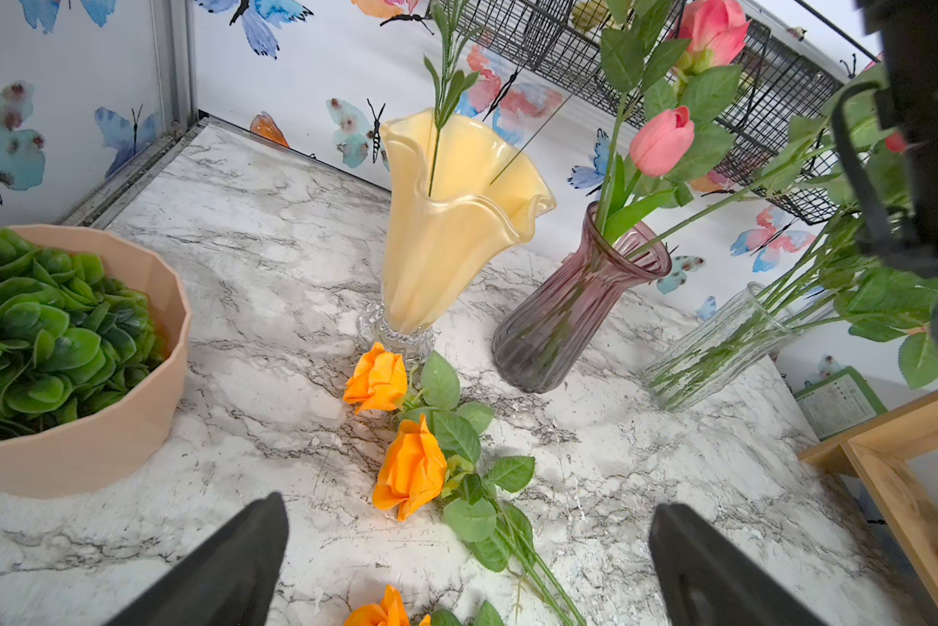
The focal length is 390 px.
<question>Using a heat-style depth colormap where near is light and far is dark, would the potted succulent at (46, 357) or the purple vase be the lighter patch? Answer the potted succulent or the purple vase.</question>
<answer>The potted succulent.</answer>
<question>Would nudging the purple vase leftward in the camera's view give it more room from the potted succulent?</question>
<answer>No.</answer>
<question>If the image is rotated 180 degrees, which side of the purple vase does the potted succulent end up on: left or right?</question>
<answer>Right.</answer>
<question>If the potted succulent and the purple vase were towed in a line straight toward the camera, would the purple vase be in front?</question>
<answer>No.</answer>
